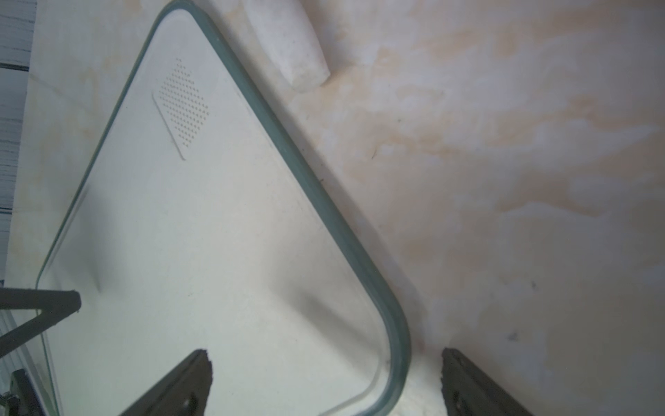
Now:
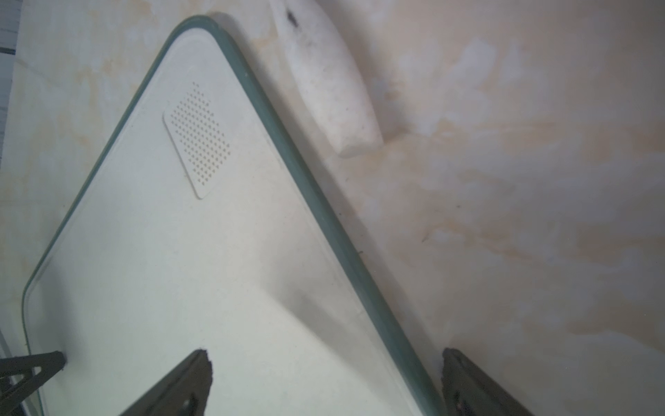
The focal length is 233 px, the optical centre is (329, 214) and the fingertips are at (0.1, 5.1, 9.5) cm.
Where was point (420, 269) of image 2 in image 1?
[372, 184]
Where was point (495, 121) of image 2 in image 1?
[423, 39]
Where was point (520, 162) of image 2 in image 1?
[445, 71]
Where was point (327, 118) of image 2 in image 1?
[278, 54]
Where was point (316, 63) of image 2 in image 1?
[267, 9]
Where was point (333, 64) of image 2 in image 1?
[282, 7]
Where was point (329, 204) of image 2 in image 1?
[294, 142]
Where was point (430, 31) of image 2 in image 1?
out of view
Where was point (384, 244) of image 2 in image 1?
[341, 168]
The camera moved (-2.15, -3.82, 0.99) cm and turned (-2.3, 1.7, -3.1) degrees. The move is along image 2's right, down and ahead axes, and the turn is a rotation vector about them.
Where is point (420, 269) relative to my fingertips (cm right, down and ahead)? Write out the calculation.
Same point in image 1: (372, 184)
Lens distortion: small
With the camera's turn undone = (372, 184) rotated by (2.3, -1.7, 3.1) degrees = (367, 177)
Shift in y = 177 - 269 = -92 px
Pixels from centre = 177 - 214 = -37 px
Depth = (focal length · move down - pixels from centre · move ahead) / shift = (233 · (-3.82) - (-37) · 0.99) / (-92) = (-890.06 - (-36.63)) / (-92) = -853.43 / (-92) = 9.3 cm
Right of the camera ≈ 3.7 cm
Down from the camera ≈ 2.0 cm
Offset = (right, down, depth) - fingertips = (3.7, 2.0, 9.3) - (0.1, 5.1, 9.5) = (3.6, -3.1, -0.2) cm
Between the fingers? no
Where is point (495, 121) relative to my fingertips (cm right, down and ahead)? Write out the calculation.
Same point in image 1: (423, 39)
Lens distortion: small
With the camera's turn undone = (423, 39) rotated by (2.3, -1.7, 3.1) degrees = (428, 32)
Shift in y = 32 - 121 = -89 px
Pixels from centre = 32 - 214 = -182 px
Depth = (focal length · move down - pixels from centre · move ahead) / shift = (233 · (-3.82) - (-182) · 0.99) / (-89) = (-890.06 - (-180.18)) / (-89) = -709.88 / (-89) = 8.0 cm
Right of the camera ≈ 5.7 cm
Down from the camera ≈ -3.0 cm
Offset = (right, down, depth) - fingertips = (5.7, -3.0, 8.0) - (0.1, 5.1, 9.5) = (5.6, -8.1, -1.5) cm
Between the fingers? no
